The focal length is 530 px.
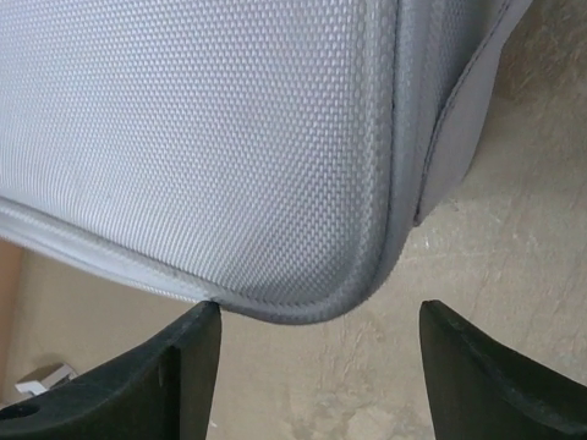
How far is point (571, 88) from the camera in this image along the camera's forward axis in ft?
0.528

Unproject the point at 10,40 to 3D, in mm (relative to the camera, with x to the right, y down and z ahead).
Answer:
(-78, -49, 153)

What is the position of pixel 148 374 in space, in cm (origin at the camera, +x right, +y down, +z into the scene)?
(-2.5, 2.7, 9.1)

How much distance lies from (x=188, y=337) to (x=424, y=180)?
64 millimetres

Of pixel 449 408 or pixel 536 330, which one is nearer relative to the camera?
pixel 449 408

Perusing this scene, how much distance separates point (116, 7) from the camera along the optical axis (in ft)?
0.417

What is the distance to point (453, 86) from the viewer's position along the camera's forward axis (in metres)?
0.119

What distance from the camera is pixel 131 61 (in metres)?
0.131

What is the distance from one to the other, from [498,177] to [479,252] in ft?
0.102

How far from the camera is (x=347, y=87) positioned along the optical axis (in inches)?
4.10

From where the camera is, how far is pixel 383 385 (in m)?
0.254

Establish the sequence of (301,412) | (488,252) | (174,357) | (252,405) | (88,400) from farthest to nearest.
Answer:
(252,405) → (301,412) → (488,252) → (174,357) → (88,400)

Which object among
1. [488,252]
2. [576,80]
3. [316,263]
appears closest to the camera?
[316,263]

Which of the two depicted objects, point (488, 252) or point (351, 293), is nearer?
point (351, 293)

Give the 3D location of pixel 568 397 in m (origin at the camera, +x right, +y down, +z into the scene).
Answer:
(0.042, 0.027, 0.076)

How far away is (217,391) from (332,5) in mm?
288

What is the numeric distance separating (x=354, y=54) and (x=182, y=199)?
5.9 centimetres

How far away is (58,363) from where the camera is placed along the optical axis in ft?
1.505

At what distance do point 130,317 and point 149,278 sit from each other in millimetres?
222

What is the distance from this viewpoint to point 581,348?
0.190 m

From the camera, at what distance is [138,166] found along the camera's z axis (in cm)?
14.3

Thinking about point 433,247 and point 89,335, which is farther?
point 89,335

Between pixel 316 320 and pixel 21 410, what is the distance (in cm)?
7.2
